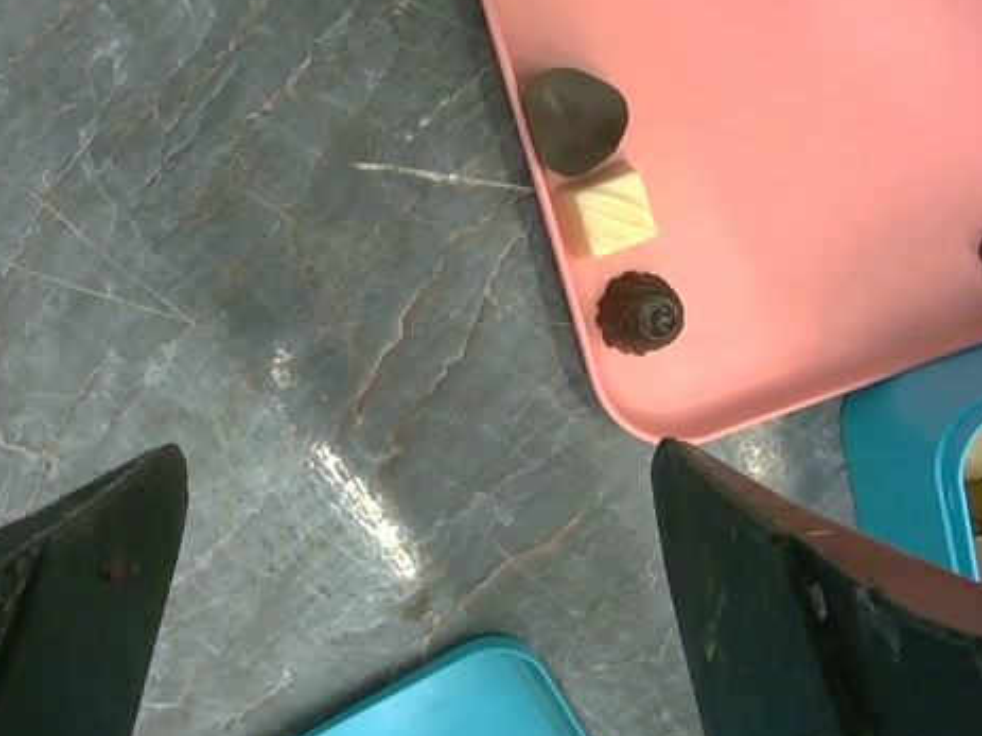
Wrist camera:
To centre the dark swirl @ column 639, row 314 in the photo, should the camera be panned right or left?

Right.

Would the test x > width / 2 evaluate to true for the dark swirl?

Yes.

